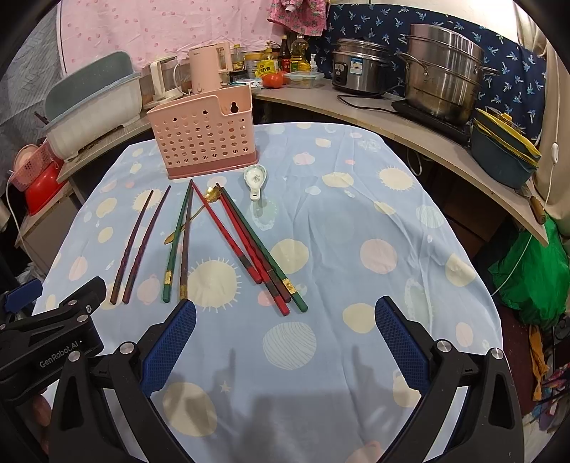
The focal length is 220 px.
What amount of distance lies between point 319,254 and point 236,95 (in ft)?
1.041

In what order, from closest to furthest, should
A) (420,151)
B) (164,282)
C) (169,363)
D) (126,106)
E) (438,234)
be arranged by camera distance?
(169,363) < (164,282) < (438,234) < (420,151) < (126,106)

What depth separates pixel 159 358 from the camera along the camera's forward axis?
67mm

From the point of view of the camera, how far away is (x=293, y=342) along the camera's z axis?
0.185 m

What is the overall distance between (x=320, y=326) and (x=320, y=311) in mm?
16

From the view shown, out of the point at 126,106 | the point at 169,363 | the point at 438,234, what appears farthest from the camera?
the point at 126,106

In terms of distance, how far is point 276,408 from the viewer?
14.4 cm

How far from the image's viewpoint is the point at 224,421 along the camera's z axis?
13.4 cm

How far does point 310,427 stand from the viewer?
0.429 feet

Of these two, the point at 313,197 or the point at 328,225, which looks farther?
the point at 313,197

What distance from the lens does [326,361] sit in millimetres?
171

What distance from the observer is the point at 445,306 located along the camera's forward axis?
191mm

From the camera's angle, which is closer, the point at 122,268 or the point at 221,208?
the point at 122,268

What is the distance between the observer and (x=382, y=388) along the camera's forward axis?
14.8 centimetres

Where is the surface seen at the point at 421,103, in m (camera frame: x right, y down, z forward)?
(0.431, -0.436, 0.510)

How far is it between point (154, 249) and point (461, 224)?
2.572 feet

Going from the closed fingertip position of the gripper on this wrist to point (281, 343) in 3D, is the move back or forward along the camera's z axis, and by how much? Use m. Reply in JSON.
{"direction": "forward", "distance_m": 0.056}

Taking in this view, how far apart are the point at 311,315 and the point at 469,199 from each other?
0.599m

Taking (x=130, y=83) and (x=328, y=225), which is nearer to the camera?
(x=328, y=225)

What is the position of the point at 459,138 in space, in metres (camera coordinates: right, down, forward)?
(0.527, -0.309, 0.466)

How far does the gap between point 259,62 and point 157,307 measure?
3.669 ft

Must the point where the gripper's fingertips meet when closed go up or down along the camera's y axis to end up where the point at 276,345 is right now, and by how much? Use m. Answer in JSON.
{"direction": "down", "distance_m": 0.059}

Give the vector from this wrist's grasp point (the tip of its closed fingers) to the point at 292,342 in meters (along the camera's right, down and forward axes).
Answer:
(0.004, 0.056, 0.056)

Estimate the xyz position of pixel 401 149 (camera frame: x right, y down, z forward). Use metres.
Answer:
(0.303, -0.238, 0.492)

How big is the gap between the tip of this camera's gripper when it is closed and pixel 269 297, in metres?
0.096

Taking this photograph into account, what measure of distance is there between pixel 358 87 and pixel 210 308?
3.073 feet

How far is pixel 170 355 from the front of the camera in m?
0.077
